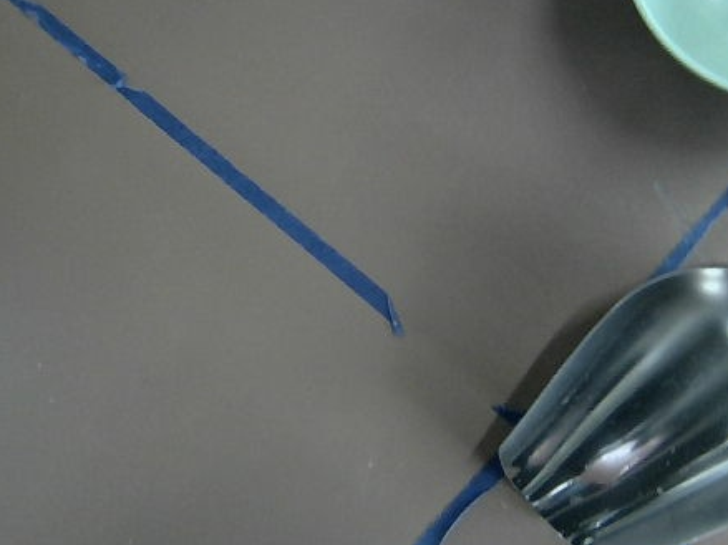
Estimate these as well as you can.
- please estimate depth for the point at x=548, y=348
Use a full sentence.
- The scene depth at the point at x=548, y=348 is 13.8in.
- What's the camera's distance to the point at x=669, y=492? Use a full sentence.
- The point at x=669, y=492 lies at roughly 12.4in from the camera.
- What's the distance to the point at x=239, y=4 from the camera position? Use a full sentence.
- In this image, the depth of the point at x=239, y=4 is roughly 15.0in.
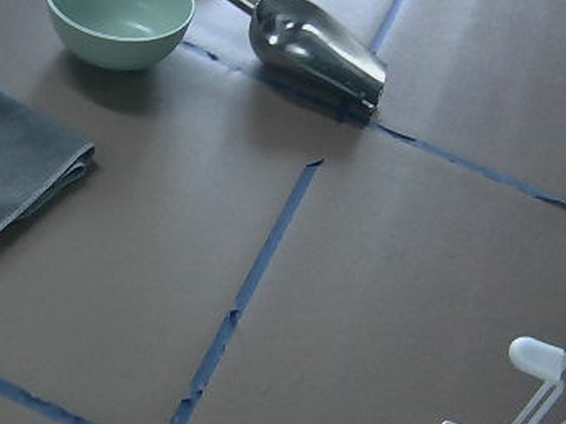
- please estimate depth for the point at x=477, y=295
Use a full sentence.
- The scene depth at the point at x=477, y=295 is 24.4in.
- What's the camera's distance to the point at x=185, y=377? Use a full sentence.
- The point at x=185, y=377 lies at roughly 19.6in from the camera.
- What's the distance to the point at x=281, y=397 from the camera position? Use a full sentence.
- In this image, the depth of the point at x=281, y=397 is roughly 20.0in.
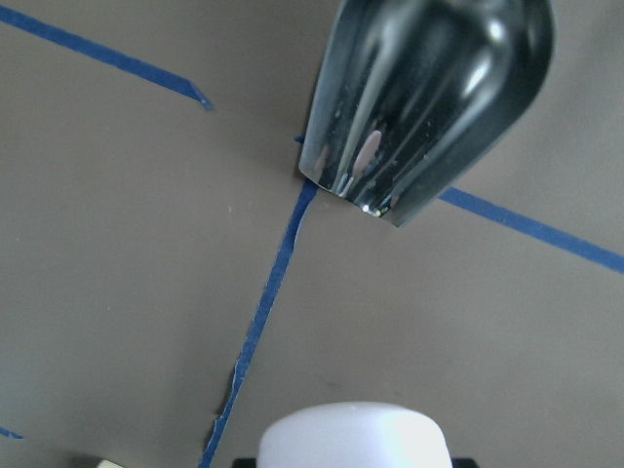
- please estimate depth for the point at x=121, y=267
Use a full sentence.
- The scene depth at the point at x=121, y=267 is 13.3in.
- What's the camera's distance to the point at x=490, y=443? Use a full sentence.
- The point at x=490, y=443 lies at roughly 13.3in from the camera.
- What's the distance to the point at x=51, y=293 from the camera position? Use a full sentence.
- In this image, the depth of the point at x=51, y=293 is roughly 14.2in.
